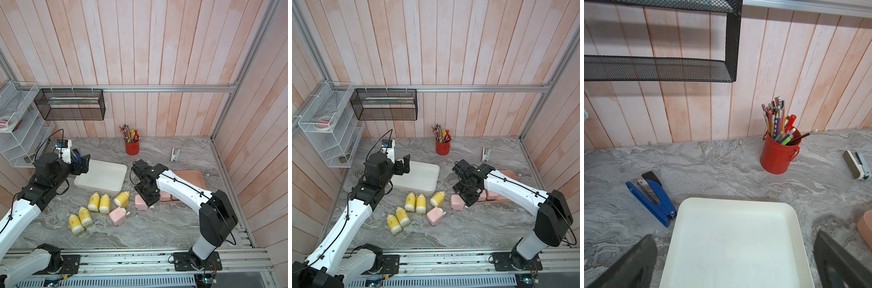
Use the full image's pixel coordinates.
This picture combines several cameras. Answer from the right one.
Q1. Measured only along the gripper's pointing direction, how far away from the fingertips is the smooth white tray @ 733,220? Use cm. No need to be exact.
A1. 21cm

